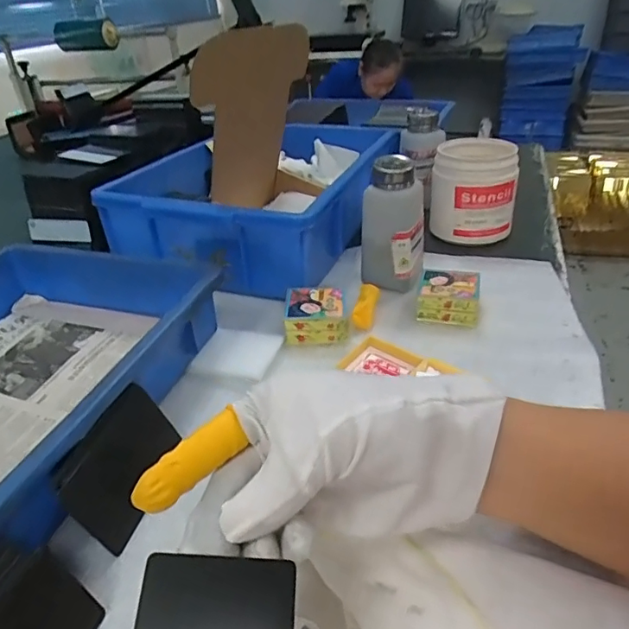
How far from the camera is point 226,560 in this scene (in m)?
0.191

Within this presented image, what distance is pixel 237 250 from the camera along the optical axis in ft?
1.649

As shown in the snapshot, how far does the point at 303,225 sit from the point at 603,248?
6.437ft

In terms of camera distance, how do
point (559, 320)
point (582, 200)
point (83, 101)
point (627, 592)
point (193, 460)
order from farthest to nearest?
1. point (582, 200)
2. point (83, 101)
3. point (559, 320)
4. point (627, 592)
5. point (193, 460)

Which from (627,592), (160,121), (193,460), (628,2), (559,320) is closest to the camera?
(193,460)

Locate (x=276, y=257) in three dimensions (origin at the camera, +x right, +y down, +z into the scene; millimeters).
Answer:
(-36, -54, 494)

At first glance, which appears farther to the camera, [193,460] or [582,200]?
[582,200]

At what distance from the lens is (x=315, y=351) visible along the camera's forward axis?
17.81 inches

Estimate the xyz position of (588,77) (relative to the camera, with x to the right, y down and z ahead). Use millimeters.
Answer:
(1218, -1053, 2317)

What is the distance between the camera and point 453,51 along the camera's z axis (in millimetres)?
2387

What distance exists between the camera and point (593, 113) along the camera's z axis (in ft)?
7.781

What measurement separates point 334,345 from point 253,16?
0.668 m

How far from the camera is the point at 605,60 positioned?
224.6cm

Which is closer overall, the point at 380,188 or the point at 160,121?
the point at 380,188

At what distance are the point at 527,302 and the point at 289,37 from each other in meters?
0.335

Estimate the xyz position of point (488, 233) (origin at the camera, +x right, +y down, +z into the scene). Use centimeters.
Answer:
(19.7, -9.2, 59.1)

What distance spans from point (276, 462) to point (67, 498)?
148mm

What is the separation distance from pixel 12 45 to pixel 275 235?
5.841 ft

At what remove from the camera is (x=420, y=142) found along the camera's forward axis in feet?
2.190

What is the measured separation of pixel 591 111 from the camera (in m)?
2.376

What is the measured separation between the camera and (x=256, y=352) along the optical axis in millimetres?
439

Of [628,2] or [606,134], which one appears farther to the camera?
[606,134]

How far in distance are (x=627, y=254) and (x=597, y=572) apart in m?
2.079
